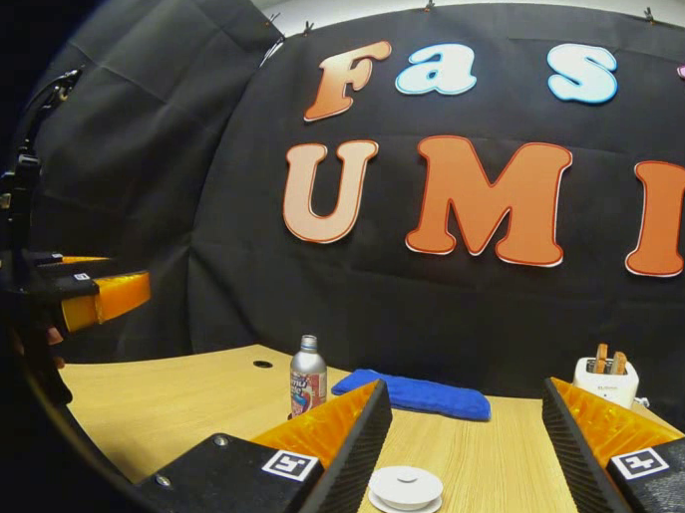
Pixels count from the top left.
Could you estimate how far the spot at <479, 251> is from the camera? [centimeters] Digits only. 65.2
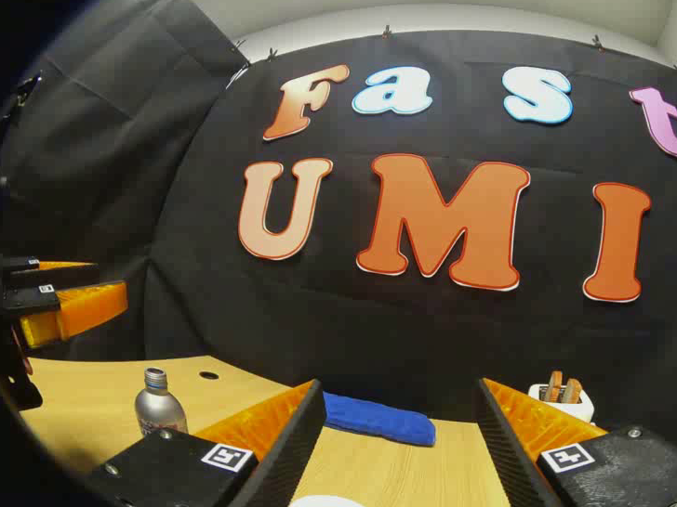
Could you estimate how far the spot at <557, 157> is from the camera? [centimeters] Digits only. 50.0
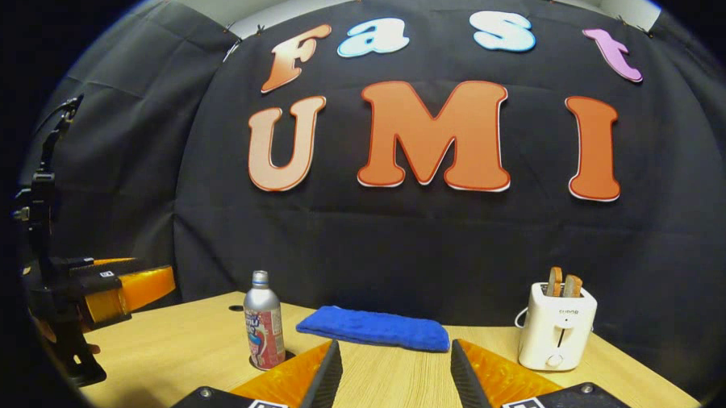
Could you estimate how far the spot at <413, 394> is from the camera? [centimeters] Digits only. 28.9
